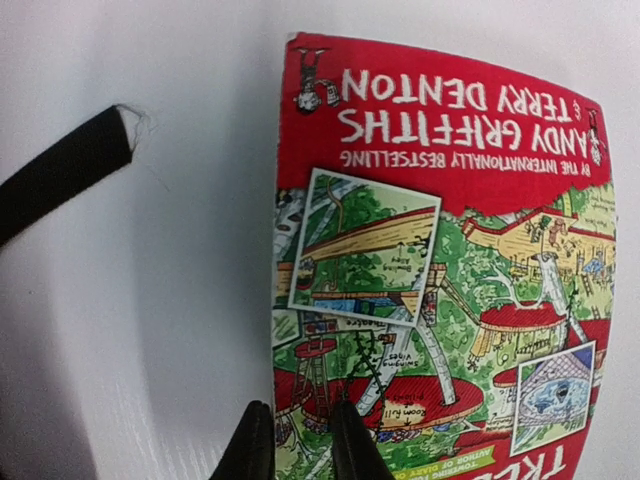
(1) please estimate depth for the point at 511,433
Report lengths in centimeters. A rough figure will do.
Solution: 9
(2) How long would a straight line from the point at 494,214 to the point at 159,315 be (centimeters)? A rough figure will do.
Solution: 11
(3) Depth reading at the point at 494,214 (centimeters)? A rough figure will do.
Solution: 9
